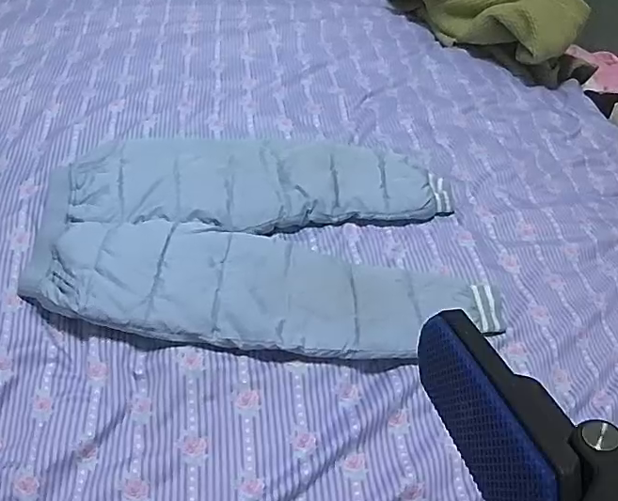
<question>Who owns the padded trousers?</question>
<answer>The photo can't show who owns them.</answer>
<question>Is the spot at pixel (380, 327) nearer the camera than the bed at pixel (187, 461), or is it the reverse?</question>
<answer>bed at pixel (187, 461)</answer>
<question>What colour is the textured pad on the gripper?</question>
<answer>Dark blue</answer>
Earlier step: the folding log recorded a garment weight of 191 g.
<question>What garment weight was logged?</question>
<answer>The logged garment weight was 191 g.</answer>
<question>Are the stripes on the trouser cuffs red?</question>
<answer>No, the stripes on the cuffs are white.</answer>
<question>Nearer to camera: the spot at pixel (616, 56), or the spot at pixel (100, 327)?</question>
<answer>spot at pixel (100, 327)</answer>
